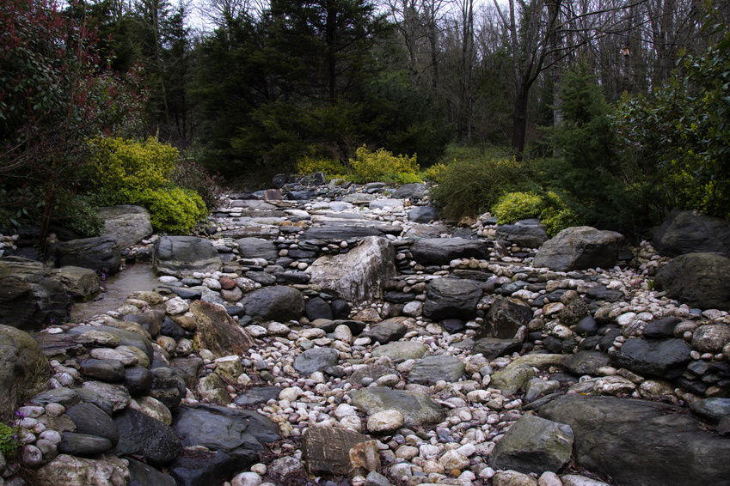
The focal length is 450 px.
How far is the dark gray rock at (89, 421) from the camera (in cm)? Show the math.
Edges: (66, 411), (117, 430)
Actual span ≈ 27.2 cm
Span in the image = √((117 - 66)² + (430 - 411)²) = 54 px
Depth = focal length · actual span / span in the image = 450 · 27.2 / 54 = 226.7 cm
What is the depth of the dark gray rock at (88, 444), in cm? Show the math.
Edges: (60, 442), (111, 448)
Actual span ≈ 23.6 cm
Span in the image = √((111 - 60)² + (448 - 442)²) = 51 px
Depth = focal length · actual span / span in the image = 450 · 23.6 / 51 = 208.2 cm
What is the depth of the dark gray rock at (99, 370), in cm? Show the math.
Edges: (80, 369), (125, 372)
Actual span ≈ 27.1 cm
Span in the image = √((125 - 80)² + (372 - 369)²) = 45 px
Depth = focal length · actual span / span in the image = 450 · 27.1 / 45 = 271.0 cm
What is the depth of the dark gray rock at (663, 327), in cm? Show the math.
Edges: (645, 326), (680, 321)
Actual span ≈ 29.9 cm
Span in the image = √((680 - 645)² + (326 - 321)²) = 35 px
Depth = focal length · actual span / span in the image = 450 · 29.9 / 35 = 384.4 cm
